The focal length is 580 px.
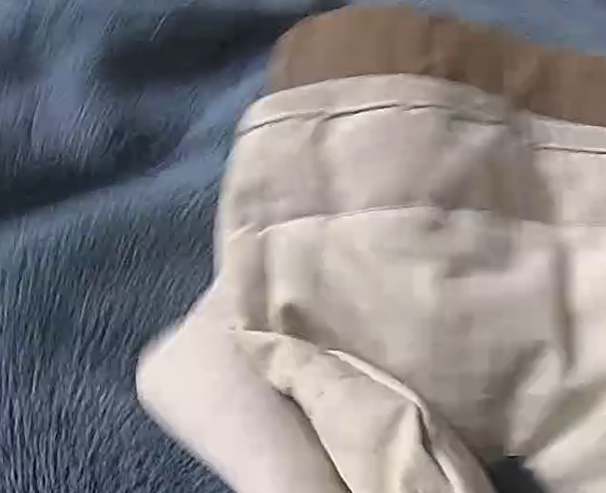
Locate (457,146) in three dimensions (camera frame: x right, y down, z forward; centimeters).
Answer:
(3.6, -2.5, 13.6)

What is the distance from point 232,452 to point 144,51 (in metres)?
0.145

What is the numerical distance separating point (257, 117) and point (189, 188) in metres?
0.033

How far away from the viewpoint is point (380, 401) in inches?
3.74

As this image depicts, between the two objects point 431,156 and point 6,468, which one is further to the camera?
point 431,156

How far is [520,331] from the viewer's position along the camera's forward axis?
0.372 ft

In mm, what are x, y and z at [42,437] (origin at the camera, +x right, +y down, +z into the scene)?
(-59, 38, 112)

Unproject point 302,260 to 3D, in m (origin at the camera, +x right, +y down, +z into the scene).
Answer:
(0.000, 0.003, 0.121)

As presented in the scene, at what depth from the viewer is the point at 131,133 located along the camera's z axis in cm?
17.1

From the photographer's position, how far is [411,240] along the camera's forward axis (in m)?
0.123

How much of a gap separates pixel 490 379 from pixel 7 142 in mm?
144

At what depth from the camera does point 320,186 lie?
0.131 meters

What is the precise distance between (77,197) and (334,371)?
9.3 centimetres

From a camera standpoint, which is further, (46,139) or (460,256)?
(46,139)

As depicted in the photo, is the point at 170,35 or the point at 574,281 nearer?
the point at 574,281

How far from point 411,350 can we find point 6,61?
158 mm

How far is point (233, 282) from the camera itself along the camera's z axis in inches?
4.68

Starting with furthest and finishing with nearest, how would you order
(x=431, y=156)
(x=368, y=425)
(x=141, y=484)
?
(x=431, y=156), (x=141, y=484), (x=368, y=425)

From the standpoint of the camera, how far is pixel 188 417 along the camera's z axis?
0.339 feet

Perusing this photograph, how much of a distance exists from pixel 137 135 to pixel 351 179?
0.076 meters

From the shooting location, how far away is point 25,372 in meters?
0.120

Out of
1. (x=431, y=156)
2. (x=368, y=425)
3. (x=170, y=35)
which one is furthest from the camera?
(x=170, y=35)

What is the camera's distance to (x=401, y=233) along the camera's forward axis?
12.4cm
